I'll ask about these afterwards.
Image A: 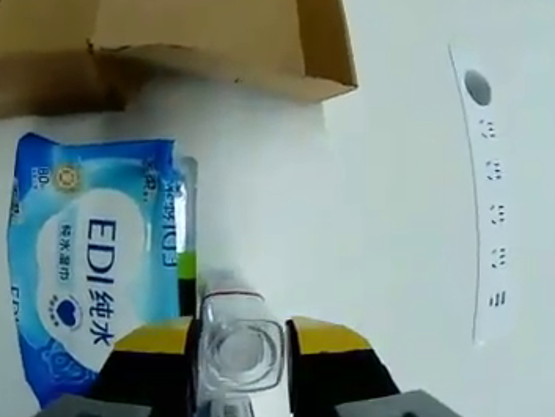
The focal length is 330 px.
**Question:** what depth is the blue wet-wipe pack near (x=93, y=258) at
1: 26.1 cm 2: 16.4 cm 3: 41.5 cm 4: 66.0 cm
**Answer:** 2: 16.4 cm

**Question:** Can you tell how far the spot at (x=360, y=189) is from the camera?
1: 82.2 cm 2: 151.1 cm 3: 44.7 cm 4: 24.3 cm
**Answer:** 4: 24.3 cm

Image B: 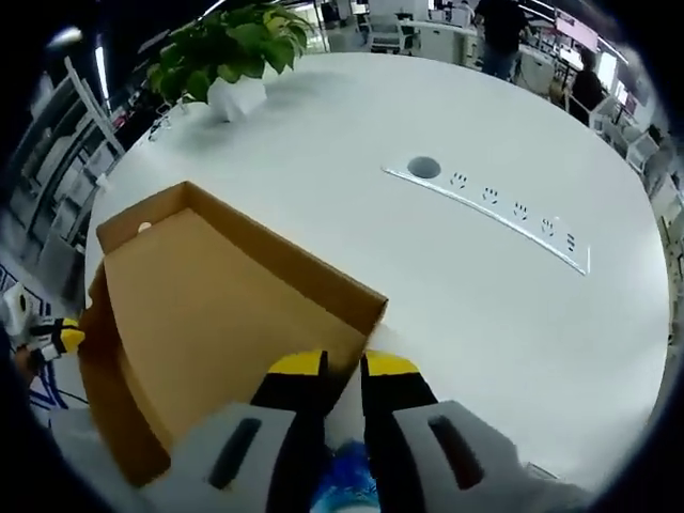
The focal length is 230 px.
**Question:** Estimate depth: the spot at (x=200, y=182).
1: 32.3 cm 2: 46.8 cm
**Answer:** 1: 32.3 cm

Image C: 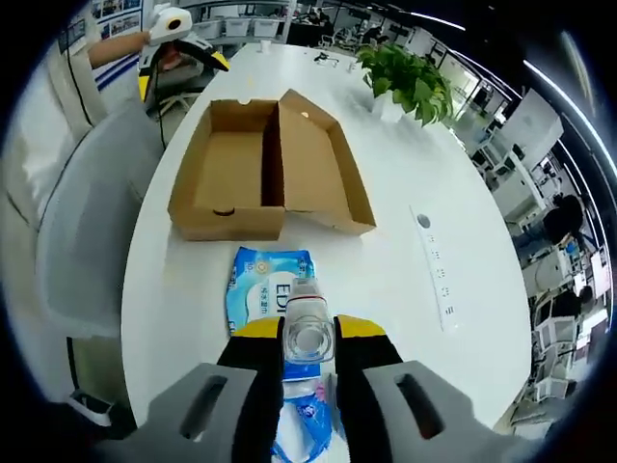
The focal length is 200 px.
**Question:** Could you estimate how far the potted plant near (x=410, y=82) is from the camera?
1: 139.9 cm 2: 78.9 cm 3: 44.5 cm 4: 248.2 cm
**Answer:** 3: 44.5 cm

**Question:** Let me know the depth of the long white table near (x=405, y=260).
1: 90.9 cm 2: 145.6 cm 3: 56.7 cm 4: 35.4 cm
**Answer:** 4: 35.4 cm

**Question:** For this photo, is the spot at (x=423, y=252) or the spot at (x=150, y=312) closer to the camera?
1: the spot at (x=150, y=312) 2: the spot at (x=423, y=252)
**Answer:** 1: the spot at (x=150, y=312)

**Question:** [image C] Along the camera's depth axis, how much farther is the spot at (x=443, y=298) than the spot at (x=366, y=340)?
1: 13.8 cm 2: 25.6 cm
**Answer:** 2: 25.6 cm

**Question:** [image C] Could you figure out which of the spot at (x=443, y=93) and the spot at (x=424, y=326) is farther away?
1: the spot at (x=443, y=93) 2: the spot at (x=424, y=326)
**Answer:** 1: the spot at (x=443, y=93)

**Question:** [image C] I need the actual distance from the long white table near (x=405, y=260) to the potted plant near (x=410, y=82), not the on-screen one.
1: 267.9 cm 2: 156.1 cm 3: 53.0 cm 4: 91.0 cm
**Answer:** 3: 53.0 cm

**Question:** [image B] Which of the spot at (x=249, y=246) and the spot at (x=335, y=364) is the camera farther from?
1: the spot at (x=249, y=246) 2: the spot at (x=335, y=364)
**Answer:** 1: the spot at (x=249, y=246)

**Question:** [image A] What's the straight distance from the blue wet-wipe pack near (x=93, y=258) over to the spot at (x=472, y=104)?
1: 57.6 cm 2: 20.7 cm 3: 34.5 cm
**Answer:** 3: 34.5 cm

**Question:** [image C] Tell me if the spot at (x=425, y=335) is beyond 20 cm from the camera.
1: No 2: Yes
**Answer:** 2: Yes

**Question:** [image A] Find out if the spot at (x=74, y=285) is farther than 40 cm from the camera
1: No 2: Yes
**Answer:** 1: No

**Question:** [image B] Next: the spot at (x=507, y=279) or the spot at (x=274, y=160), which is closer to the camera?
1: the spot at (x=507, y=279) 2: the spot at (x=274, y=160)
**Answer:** 1: the spot at (x=507, y=279)

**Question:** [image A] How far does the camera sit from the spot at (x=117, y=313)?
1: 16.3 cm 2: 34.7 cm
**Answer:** 1: 16.3 cm

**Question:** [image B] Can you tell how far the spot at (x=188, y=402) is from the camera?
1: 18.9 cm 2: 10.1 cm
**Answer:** 2: 10.1 cm

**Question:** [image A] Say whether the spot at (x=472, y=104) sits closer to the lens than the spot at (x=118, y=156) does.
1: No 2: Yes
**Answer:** 1: No

